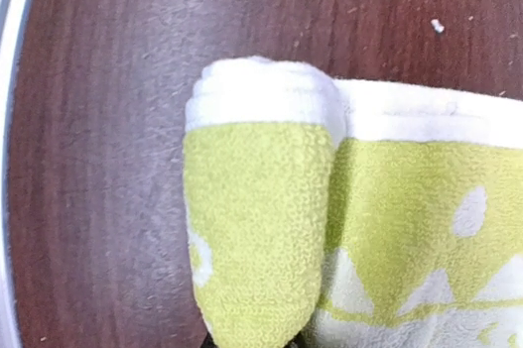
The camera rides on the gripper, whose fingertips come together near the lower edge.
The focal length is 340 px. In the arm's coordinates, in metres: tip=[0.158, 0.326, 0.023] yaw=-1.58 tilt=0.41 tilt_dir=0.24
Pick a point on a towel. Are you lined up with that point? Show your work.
Towel: at (378, 219)
Going straight down, the gripper lands at: (255, 340)
Offset right in the picture ≈ 0.035 m
Offset up in the picture ≈ 0.038 m
Picture right, in the arm's axes = (cos(yaw), sin(yaw)) = (cos(-1.58), sin(-1.58)) = (-0.009, -1.000)
Picture up, in the arm's axes = (-sin(yaw), cos(yaw)) = (1.000, -0.009)
Move = offset right · picture right + offset up · picture up = 0.035 · (-0.009, -1.000) + 0.038 · (1.000, -0.009) = (0.038, -0.035) m
Goal = tip + move = (0.158, 0.326) + (0.038, -0.035) = (0.196, 0.291) m
Distance to move = √(0.038² + (-0.035)²) = 0.052 m
Lined up (within 0.02 m)? 0.052 ≥ 0.02, so no
